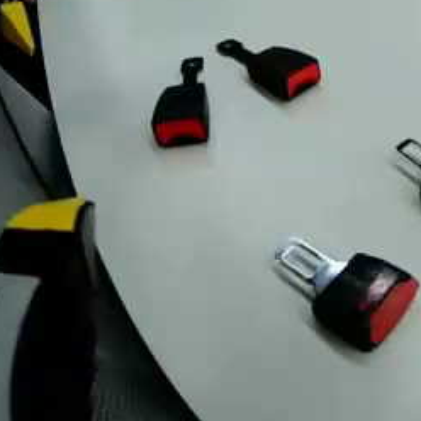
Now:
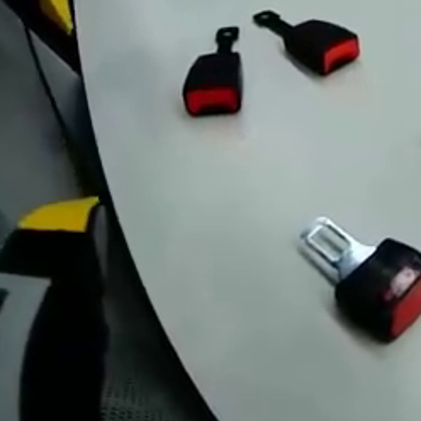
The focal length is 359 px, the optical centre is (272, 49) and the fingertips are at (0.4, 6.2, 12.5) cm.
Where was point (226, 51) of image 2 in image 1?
[192, 82]
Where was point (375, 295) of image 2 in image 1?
[351, 307]
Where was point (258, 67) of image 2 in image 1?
[224, 96]
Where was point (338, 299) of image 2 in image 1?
[316, 313]
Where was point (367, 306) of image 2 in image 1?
[344, 318]
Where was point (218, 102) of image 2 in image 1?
[186, 133]
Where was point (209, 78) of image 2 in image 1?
[176, 110]
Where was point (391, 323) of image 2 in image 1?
[369, 332]
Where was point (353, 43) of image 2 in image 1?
[315, 68]
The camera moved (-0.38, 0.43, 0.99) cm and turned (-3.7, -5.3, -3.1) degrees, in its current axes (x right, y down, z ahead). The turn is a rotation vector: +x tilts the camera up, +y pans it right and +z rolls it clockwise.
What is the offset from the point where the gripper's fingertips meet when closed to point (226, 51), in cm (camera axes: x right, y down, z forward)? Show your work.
In image 1: (192, 82)
Lens distortion: small
With the camera's turn undone = (192, 82) rotated by (3.7, 5.3, 3.1) degrees = (225, 55)
Shift in y = 55 - 51 = 4 px, too small to triangulate
Depth by eye ≈ 35.7 cm
Right of the camera = (x - centre x) · depth / focal length = (226 - 272) · 35.7 / 359 = -4.6 cm
Down from the camera = (y - centre y) · depth / focal length = (51 - 49) · 35.7 / 359 = 0.2 cm
From the fingertips = (right, down, depth) - fingertips = (-4.6, 0.2, 35.7) - (0.4, 6.2, 12.5) = (-5.0, -6.0, 23.2) cm
Between the fingers? no
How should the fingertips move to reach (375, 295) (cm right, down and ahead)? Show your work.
In image 1: (351, 307)
Lens distortion: too large to triangulate
Depth by eye ≈ 14.4 cm
Right of the camera ≈ 5.1 cm
Down from the camera ≈ 12.3 cm
From the fingertips = (right, down, depth) - fingertips = (5.1, 12.3, 14.4) - (0.4, 6.2, 12.5) = (4.7, 6.1, 1.9) cm
Between the fingers? no
